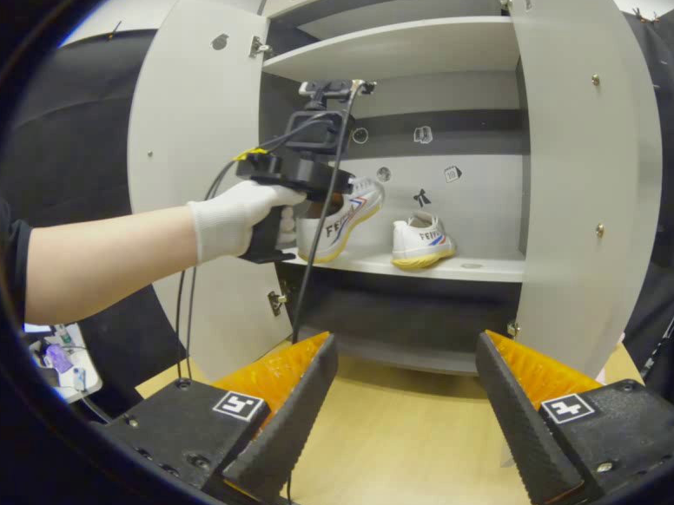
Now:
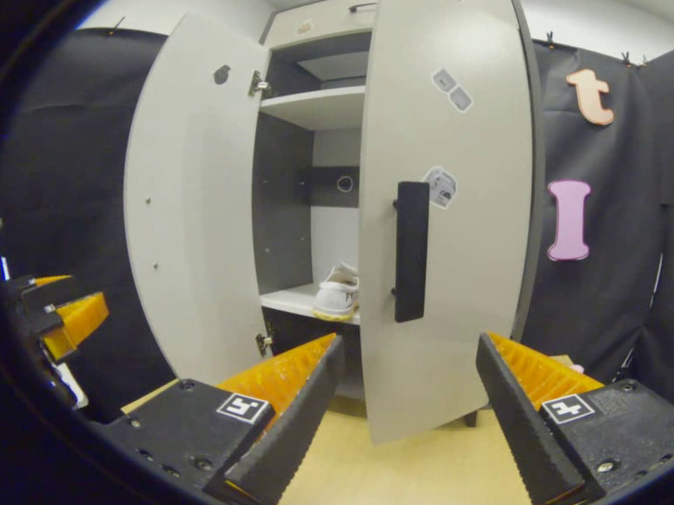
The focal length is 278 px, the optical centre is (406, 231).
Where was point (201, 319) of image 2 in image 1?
[207, 271]
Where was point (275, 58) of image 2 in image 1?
[274, 25]
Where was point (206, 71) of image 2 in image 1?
[204, 42]
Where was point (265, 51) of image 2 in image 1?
[263, 20]
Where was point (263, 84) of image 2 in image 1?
[264, 47]
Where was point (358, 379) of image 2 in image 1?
[378, 338]
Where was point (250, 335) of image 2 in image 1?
[262, 294]
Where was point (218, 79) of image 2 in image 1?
[216, 46]
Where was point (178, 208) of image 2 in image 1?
[182, 161]
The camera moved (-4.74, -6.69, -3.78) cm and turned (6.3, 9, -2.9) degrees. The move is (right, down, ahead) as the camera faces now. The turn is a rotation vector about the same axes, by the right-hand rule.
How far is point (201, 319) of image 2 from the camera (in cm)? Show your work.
Match in image 1: (207, 271)
Lens distortion: too large to triangulate
Depth by eye: about 33.1 cm
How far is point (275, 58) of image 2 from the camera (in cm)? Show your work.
Match in image 1: (274, 25)
Lens distortion: too large to triangulate
Depth by eye: about 42.8 cm
